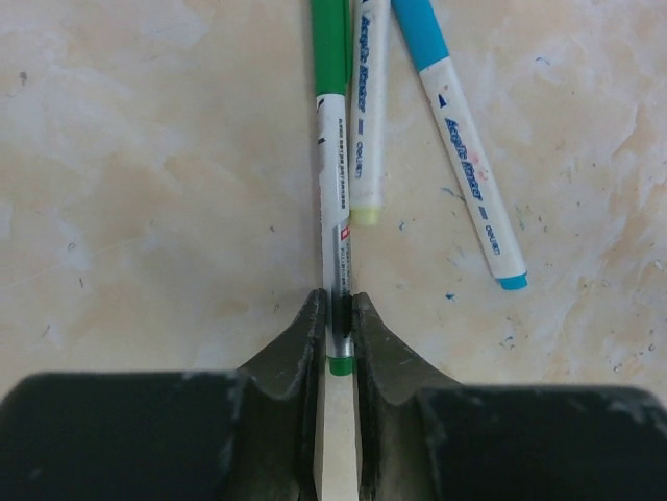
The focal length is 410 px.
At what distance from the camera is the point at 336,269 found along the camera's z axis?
14.6 cm

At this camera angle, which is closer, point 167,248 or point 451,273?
point 167,248

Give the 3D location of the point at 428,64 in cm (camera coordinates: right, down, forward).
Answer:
(3.2, -6.7, 14.5)

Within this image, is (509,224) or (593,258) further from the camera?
(593,258)

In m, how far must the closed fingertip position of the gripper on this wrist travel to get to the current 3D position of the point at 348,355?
0.020

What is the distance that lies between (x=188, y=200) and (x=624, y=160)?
0.603ft

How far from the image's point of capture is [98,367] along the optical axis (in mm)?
140

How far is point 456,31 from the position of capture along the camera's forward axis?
156 millimetres

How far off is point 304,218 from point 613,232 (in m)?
0.138

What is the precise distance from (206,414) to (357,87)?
132 millimetres

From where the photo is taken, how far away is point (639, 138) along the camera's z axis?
17.8cm

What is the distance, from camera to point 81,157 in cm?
13.3

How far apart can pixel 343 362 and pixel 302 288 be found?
0.032 meters

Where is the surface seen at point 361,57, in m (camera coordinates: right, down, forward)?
(0.008, -0.067, 0.141)

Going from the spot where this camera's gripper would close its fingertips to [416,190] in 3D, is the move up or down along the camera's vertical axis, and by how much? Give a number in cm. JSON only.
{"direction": "up", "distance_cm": 4.3}

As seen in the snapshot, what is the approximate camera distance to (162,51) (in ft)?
0.442

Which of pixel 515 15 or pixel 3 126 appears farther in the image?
pixel 515 15

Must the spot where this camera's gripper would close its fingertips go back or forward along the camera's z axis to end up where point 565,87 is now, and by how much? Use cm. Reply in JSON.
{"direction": "forward", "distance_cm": 1.9}

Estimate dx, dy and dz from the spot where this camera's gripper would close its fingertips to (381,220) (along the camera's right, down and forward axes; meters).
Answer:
(0.016, -0.031, 0.007)

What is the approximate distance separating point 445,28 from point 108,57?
12.0cm

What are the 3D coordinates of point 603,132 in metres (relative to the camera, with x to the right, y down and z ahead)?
(0.115, -0.051, 0.174)

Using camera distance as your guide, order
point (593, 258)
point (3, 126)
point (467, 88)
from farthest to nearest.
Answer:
point (593, 258) → point (467, 88) → point (3, 126)

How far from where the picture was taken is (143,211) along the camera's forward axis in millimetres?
138

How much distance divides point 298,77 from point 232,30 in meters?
0.027

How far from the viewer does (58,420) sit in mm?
32

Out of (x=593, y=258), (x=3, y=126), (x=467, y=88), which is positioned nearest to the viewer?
(x=3, y=126)

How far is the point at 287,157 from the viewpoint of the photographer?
0.482 feet
